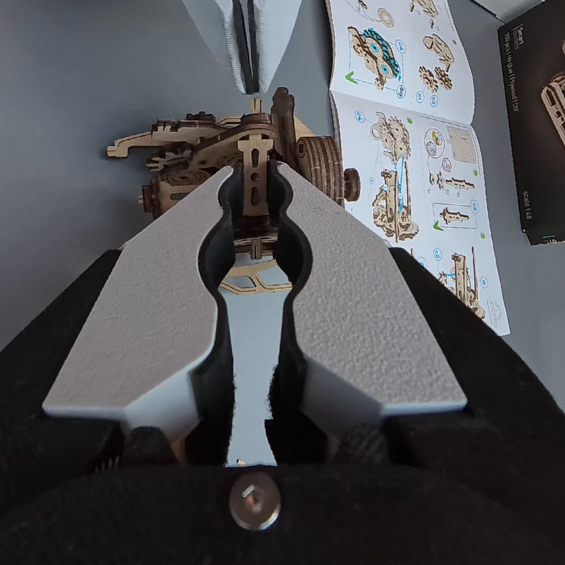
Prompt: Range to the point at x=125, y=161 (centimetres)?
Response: Approximately 16.8 centimetres.

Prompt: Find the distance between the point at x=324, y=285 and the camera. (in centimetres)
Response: The camera is 8.8 centimetres from the point at x=324, y=285.

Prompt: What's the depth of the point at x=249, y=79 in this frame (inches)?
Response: Roughly 4.9 inches.

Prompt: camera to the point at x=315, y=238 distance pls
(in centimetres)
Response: The point at x=315, y=238 sits about 9.9 centimetres away.

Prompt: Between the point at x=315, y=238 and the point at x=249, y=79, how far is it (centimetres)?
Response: Roughly 6.2 centimetres.

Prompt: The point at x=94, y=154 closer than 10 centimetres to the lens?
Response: nope

